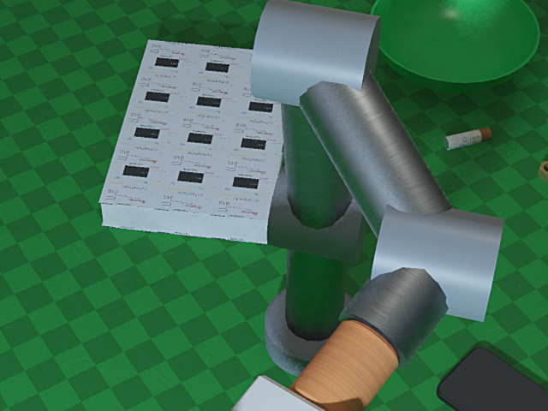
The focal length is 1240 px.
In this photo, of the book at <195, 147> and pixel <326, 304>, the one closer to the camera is pixel <326, 304>.
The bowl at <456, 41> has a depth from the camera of 1.43 m.
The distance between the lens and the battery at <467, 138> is 1.31 m.
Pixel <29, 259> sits 1.20 m from the camera.
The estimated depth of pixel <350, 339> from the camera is 0.75 m.
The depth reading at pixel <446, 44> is 1.42 m.
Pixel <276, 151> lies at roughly 1.26 m from the camera.
